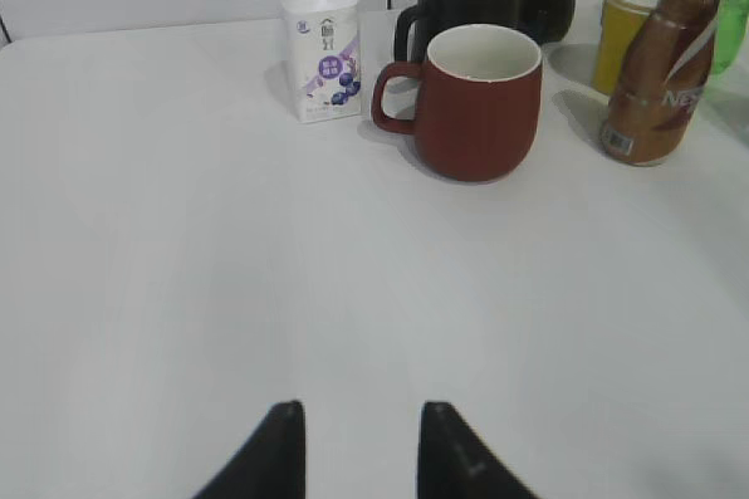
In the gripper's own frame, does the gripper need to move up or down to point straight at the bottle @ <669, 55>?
up
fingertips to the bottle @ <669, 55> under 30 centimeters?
no
